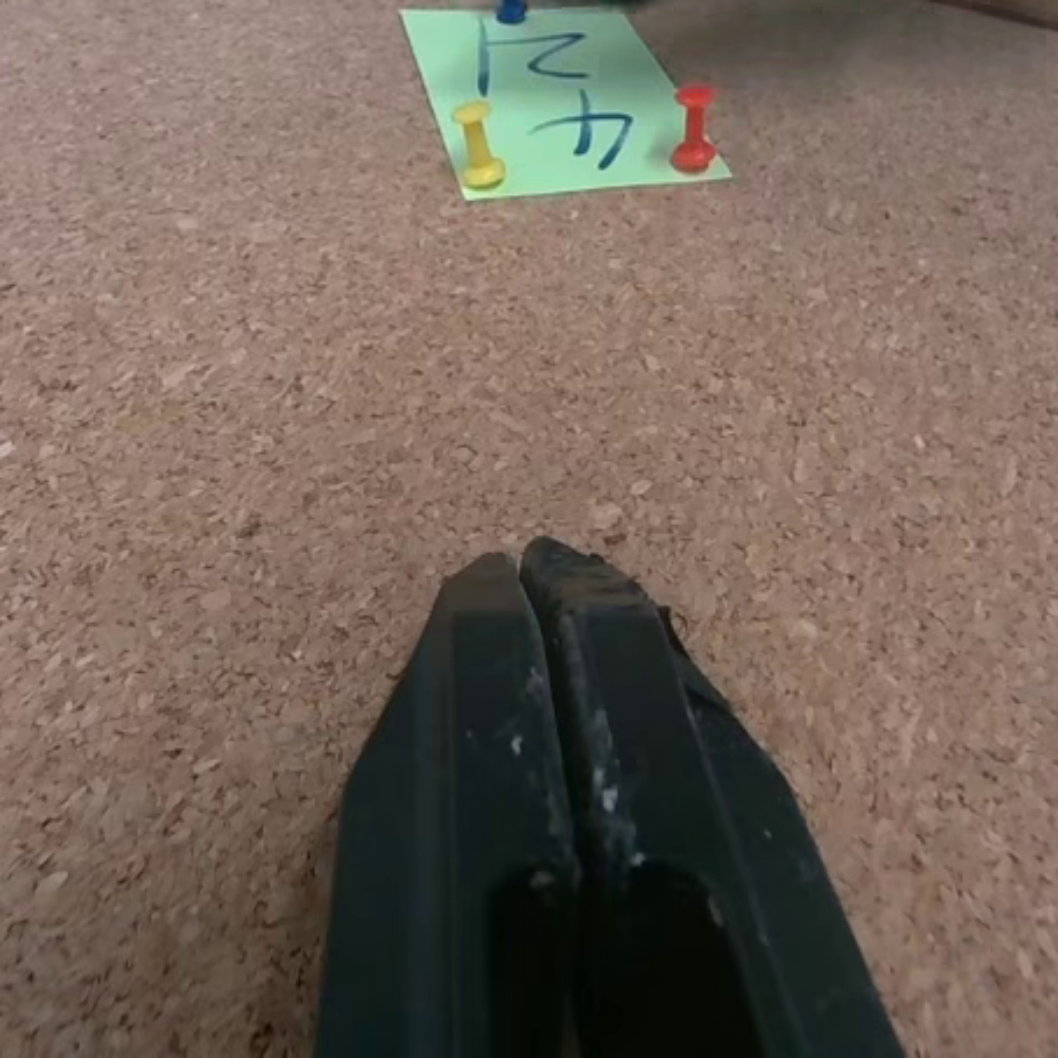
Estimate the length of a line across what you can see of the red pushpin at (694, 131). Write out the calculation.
Physical size ≈ 1.4 cm
Edges: (694, 87), (694, 173)
Apparent size = 173 - 87 = 86 px
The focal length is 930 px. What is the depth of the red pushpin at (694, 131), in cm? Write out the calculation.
Depth = focal length * physical size / apparent size = 930 * 1.4 / 86 = 15.1 cm
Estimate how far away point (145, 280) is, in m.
0.138
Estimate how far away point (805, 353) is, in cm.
13.6
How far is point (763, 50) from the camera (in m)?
0.200
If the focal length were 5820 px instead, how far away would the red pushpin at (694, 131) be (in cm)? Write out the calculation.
Depth = focal length * physical size / apparent size = 5820 * 1.4 / 86 = 94.7 cm
